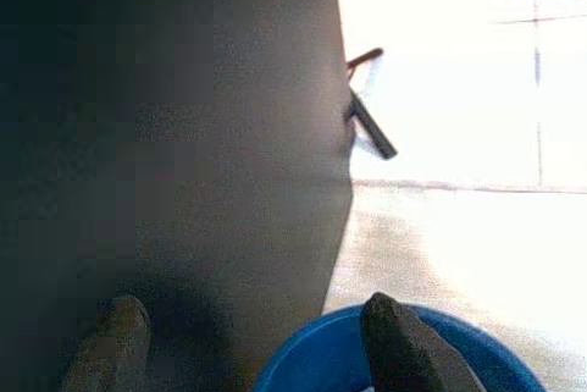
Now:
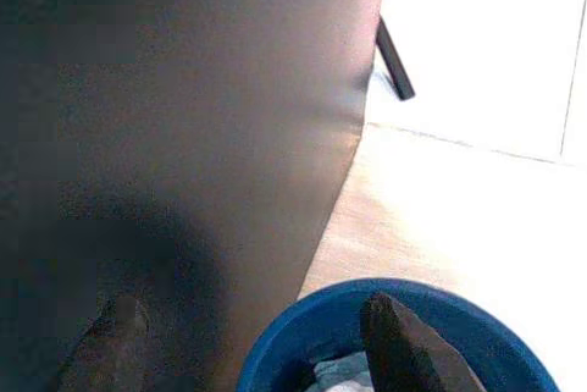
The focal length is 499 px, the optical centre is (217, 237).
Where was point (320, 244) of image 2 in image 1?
[327, 297]
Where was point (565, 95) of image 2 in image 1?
[534, 131]
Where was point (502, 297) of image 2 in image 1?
[506, 319]
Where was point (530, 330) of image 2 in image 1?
[539, 346]
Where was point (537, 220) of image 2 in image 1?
[528, 244]
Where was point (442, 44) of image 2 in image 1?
[415, 107]
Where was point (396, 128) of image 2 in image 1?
[384, 184]
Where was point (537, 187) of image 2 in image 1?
[523, 215]
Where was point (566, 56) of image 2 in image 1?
[529, 98]
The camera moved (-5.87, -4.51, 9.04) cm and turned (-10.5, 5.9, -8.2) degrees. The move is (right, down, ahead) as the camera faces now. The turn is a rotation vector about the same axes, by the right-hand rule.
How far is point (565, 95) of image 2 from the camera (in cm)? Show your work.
Same point in image 1: (534, 131)
Lens distortion: small
Without the rotation = (534, 131) rotated by (10.5, -5.9, 8.2) degrees = (497, 84)
Disparity in x = 497 − 565 = -68 px
Pixels from centre = 497 − 217 = 280 px
Depth = (focal length × move right − pixels from centre × move ahead) ÷ disparity = (499 × (-5.87) − 280 × 9.04) ÷ (-68) = (-2929.13 − 2531.2) ÷ (-68) = -5460.33 ÷ (-68) = 80.3 cm
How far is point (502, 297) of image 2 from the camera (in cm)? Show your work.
Same point in image 1: (506, 319)
Lens distortion: small
Without the rotation = (506, 319) rotated by (10.5, -5.9, 8.2) degrees = (429, 259)
Disparity in x = 429 − 502 = -73 px
Pixels from centre = 429 − 217 = 212 px
Depth = (focal length × move right − pixels from centre × move ahead) ÷ disparity = (499 × (-5.87) − 212 × 9.04) ÷ (-73) = (-2929.13 − 1916.48) ÷ (-73) = -4845.61 ÷ (-73) = 66.4 cm
